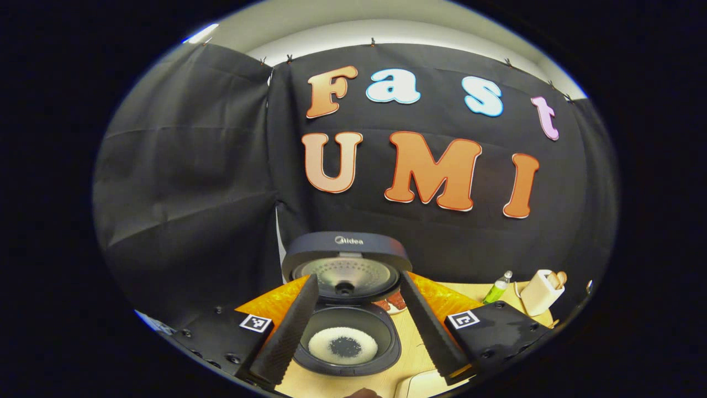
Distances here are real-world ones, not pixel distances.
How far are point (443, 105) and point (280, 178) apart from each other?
3.013 feet

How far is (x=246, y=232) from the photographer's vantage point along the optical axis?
776 mm

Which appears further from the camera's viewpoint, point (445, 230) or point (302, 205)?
point (302, 205)

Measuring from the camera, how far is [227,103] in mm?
543

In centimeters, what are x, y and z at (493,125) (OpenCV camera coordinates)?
(55.2, -33.6, 47.8)

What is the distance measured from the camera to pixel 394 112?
62.6 cm

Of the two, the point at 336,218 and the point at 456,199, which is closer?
the point at 456,199

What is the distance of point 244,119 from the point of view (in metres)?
0.677

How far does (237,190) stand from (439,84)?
3.453 feet

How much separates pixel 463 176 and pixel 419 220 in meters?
0.265

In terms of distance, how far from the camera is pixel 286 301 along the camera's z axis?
0.335 feet

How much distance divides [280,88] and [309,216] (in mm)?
891

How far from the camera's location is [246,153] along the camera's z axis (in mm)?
739

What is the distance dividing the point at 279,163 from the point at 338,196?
41.9cm

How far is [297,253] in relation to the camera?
9.18 inches

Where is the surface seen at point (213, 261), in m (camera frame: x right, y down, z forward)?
(-0.646, 0.322, 0.565)

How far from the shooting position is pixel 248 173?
2.531 ft

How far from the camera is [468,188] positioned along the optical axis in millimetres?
568

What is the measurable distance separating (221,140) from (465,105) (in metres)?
1.042

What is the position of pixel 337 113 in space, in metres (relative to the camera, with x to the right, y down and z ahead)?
(-0.079, -0.449, 0.722)

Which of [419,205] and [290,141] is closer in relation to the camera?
[419,205]
